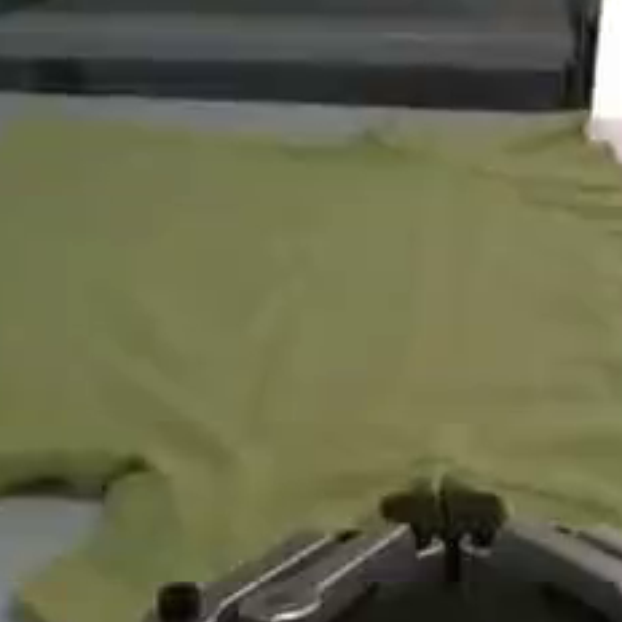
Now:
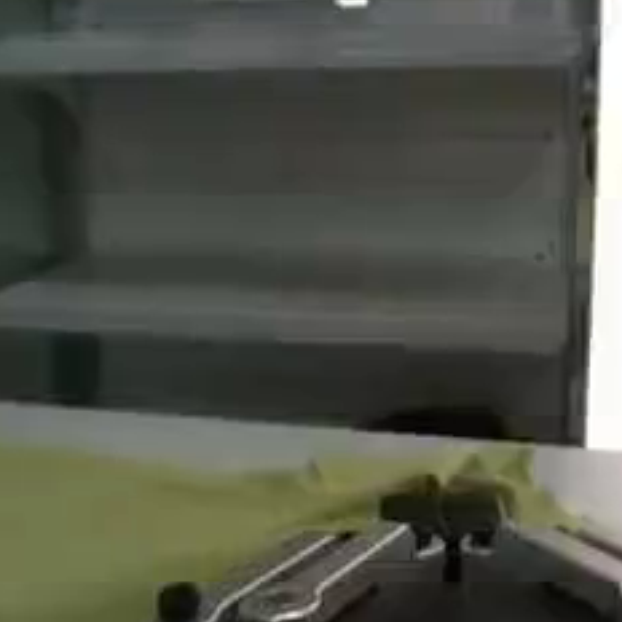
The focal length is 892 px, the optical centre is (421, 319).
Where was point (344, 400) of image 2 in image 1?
hidden
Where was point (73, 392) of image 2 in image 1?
hidden
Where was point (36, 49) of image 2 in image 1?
out of view
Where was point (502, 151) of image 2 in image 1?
out of view
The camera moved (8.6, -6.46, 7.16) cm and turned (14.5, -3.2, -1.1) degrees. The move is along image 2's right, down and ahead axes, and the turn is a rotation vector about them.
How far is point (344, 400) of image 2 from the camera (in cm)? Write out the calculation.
In image 1: hidden, so can't triangulate
Depth by eye ≈ 156.1 cm
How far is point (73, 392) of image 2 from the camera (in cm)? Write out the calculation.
In image 1: hidden, so can't triangulate
Depth by eye ≈ 164.2 cm
